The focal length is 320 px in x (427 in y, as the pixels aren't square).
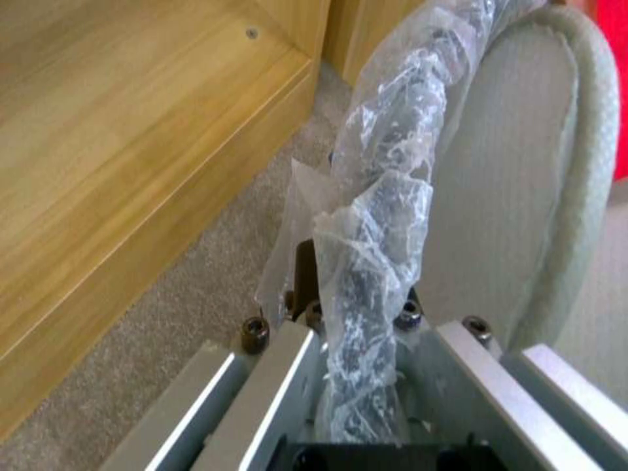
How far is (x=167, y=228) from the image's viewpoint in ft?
1.04

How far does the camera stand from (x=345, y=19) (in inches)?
17.85

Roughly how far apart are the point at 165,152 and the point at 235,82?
0.318 feet

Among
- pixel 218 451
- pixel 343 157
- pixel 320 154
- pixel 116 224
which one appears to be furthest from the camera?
pixel 320 154

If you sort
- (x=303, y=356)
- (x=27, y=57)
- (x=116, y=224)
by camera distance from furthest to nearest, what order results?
(x=27, y=57)
(x=116, y=224)
(x=303, y=356)

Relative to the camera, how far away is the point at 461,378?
0.254 feet

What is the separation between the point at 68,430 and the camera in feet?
0.96

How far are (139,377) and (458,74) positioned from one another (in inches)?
13.30

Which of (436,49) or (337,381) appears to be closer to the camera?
(337,381)

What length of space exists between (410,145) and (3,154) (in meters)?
0.35

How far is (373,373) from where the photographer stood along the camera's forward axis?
0.313 feet

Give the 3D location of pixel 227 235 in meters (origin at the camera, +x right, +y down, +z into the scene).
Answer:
(-0.102, -0.004, 0.381)

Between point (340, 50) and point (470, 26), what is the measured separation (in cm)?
38.2

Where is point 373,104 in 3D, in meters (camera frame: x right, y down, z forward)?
(0.022, -0.037, 0.117)

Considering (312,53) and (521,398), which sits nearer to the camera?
(521,398)

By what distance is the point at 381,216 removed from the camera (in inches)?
4.08

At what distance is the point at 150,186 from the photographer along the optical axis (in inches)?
11.49

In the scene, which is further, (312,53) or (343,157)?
(312,53)

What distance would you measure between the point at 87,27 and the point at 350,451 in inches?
16.77

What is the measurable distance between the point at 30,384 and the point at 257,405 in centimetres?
31.3

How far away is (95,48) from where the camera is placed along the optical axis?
0.33 meters

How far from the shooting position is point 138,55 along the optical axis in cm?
33.8

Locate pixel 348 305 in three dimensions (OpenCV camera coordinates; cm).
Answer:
(1.1, 1.5, 9.8)
